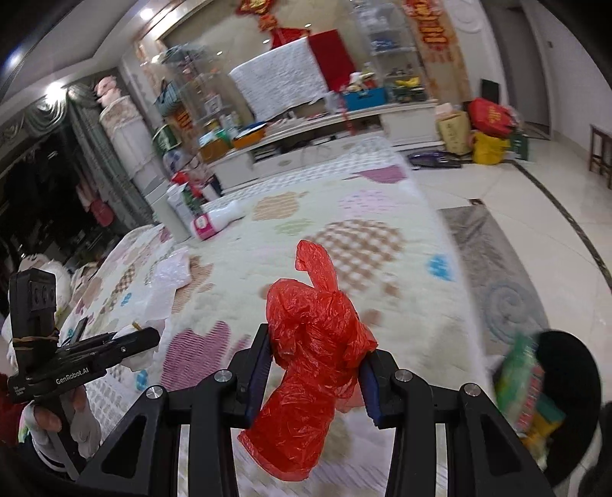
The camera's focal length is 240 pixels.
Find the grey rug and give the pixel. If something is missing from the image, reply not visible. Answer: column 493, row 275
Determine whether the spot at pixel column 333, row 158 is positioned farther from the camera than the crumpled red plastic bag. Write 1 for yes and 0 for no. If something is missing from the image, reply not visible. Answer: 1
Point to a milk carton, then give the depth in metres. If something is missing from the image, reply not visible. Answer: not visible
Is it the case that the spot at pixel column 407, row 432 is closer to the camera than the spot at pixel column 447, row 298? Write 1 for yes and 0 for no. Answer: 1
